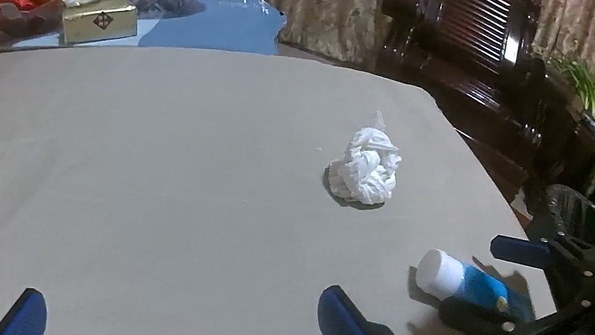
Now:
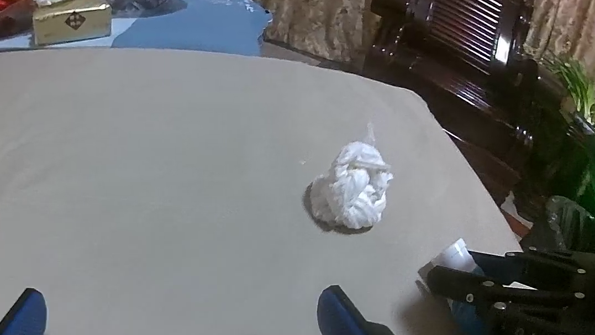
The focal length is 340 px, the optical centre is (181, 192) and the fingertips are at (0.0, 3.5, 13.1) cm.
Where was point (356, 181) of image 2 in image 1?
[369, 161]
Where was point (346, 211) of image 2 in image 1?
[360, 187]
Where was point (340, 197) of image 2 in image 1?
[355, 174]
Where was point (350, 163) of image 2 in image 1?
[363, 145]
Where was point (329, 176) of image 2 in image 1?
[344, 158]
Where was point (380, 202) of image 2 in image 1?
[390, 180]
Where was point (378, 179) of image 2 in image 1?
[387, 160]
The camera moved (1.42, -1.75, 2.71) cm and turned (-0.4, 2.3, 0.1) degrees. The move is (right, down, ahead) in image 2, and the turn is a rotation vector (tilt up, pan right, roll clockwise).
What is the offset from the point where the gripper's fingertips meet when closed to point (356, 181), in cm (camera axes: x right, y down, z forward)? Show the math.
In image 1: (369, 161)
Lens distortion: too large to triangulate
Depth ≈ 19.5 cm
Right of the camera ≈ 11.1 cm
Down from the camera ≈ -0.7 cm
From the fingertips = (right, down, depth) - fingertips = (11.1, -0.7, 19.5) - (0.0, 3.5, 13.1) = (11.1, -4.2, 6.4) cm
Is that point where the fingertips would close? no
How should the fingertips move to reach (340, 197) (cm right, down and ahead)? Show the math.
In image 1: (355, 174)
Lens distortion: too large to triangulate
Depth ≈ 19.9 cm
Right of the camera ≈ 10.1 cm
Down from the camera ≈ 0.3 cm
From the fingertips = (right, down, depth) - fingertips = (10.1, 0.3, 19.9) - (0.0, 3.5, 13.1) = (10.1, -3.2, 6.8) cm
Is that point where the fingertips would close? no
